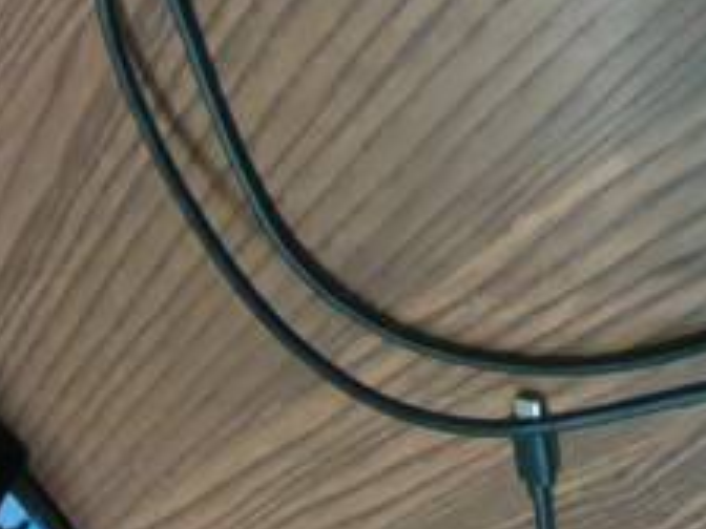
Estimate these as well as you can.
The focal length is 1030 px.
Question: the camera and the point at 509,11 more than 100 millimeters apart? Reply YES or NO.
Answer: YES.

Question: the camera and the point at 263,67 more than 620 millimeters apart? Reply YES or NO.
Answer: NO.

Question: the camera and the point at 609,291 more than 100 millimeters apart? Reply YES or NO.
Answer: YES.

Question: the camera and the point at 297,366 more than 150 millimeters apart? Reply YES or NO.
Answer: YES.

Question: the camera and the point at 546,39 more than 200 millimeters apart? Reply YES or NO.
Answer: YES.

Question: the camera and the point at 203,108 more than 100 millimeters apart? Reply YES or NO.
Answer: YES.

